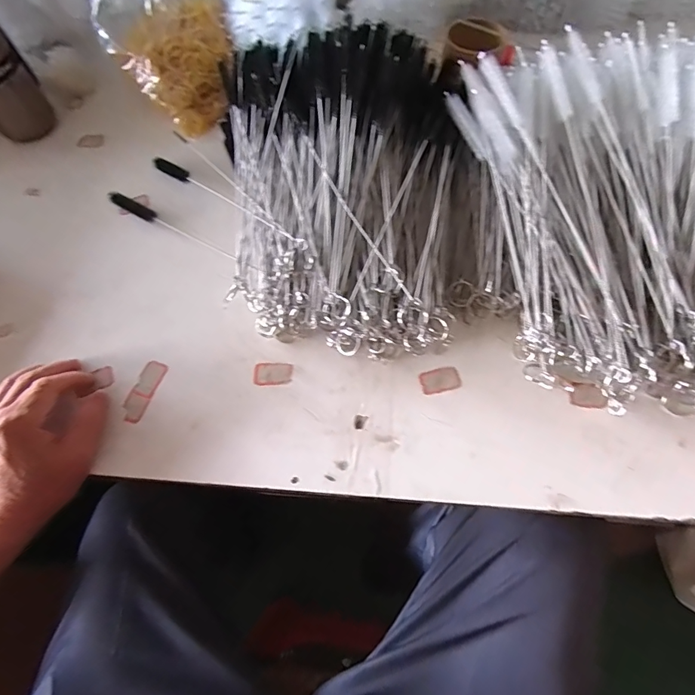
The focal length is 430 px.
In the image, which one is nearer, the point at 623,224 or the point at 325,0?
the point at 623,224

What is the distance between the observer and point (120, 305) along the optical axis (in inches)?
19.10

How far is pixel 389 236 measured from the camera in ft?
1.32

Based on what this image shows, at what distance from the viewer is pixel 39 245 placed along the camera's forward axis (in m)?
0.55

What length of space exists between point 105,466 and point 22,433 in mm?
67

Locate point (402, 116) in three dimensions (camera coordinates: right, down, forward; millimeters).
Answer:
(56, -235, 434)

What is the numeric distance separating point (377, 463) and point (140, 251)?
1.202 feet

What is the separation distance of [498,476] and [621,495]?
98 millimetres

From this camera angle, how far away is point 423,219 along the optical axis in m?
0.42

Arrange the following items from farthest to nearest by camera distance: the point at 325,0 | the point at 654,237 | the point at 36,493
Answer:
the point at 325,0, the point at 654,237, the point at 36,493

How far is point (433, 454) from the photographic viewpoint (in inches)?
14.45

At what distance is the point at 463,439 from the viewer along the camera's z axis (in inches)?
14.63

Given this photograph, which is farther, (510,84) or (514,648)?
(510,84)

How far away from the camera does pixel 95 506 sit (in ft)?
1.81

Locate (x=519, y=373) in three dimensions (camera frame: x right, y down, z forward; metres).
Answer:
(0.157, 0.024, 0.390)

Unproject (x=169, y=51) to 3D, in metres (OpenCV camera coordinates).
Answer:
(-0.215, -0.358, 0.515)

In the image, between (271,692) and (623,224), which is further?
(271,692)

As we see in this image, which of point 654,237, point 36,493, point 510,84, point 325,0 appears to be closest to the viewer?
point 36,493

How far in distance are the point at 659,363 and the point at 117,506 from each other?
60.3 centimetres

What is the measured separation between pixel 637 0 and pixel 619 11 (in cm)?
2.2

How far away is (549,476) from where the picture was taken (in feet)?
1.16

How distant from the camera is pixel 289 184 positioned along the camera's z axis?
0.43 meters

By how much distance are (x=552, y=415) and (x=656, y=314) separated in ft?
0.40
